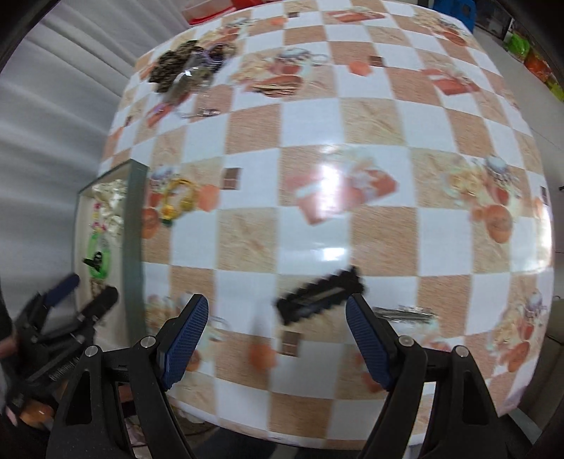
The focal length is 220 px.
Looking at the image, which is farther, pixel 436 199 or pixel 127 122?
pixel 127 122

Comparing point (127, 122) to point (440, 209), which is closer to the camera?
point (440, 209)

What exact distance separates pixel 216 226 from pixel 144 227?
0.401ft

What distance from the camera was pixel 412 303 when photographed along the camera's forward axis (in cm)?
16.4

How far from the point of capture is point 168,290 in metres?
0.237

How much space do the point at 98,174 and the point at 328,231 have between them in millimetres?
459

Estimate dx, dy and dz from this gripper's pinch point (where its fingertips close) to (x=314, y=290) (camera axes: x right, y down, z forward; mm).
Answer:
(33, 7, 57)

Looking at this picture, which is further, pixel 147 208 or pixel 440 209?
pixel 147 208

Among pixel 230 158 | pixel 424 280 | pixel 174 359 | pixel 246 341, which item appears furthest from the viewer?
pixel 230 158

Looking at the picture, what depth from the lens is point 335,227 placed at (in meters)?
0.191

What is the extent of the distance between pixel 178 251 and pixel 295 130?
189mm

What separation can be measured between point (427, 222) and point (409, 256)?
0.038 meters

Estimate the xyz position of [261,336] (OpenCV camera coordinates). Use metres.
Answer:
(-0.014, 0.093, 0.199)

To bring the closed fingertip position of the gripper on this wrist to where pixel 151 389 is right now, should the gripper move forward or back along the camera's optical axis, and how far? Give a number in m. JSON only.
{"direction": "back", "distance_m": 0.082}

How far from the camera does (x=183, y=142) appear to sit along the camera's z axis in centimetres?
25.2

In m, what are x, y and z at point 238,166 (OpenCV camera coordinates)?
(-0.041, -0.081, 0.223)

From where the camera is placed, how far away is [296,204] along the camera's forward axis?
20.2cm

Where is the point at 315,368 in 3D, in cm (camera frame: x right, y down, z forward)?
(3.8, 12.1, 18.0)

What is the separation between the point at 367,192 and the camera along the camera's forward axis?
0.185 m

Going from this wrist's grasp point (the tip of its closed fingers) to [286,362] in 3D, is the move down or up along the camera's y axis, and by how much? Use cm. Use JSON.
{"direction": "down", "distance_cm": 8.1}

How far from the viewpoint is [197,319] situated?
0.097 m

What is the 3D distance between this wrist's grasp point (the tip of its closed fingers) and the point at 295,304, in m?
0.065

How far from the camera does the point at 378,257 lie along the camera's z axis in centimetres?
17.7

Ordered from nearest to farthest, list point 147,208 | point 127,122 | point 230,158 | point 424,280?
point 424,280
point 230,158
point 147,208
point 127,122

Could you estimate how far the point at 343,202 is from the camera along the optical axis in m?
0.190

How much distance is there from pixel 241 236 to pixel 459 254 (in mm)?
220

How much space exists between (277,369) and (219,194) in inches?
7.58
